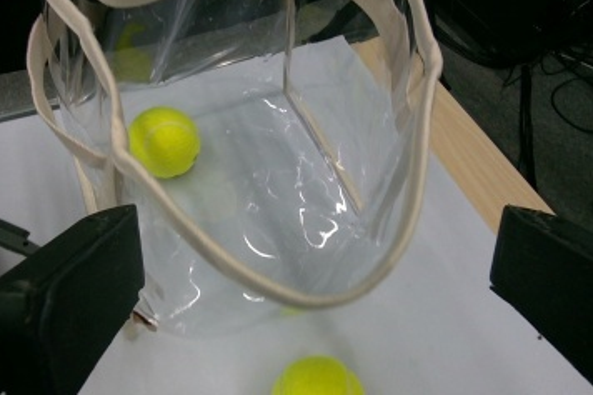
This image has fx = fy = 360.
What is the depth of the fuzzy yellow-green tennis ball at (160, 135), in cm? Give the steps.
Real size ~ 6.3 cm
Endpoints: (141, 116), (190, 165)
Apparent size = sqrt((190 - 141)**2 + (165 - 116)**2) = 69 px
Depth = focal length * real size / apparent size = 360 * 6.3 / 69 = 32.9 cm
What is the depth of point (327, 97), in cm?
43.4
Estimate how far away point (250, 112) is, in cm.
41.5
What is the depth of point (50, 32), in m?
0.202
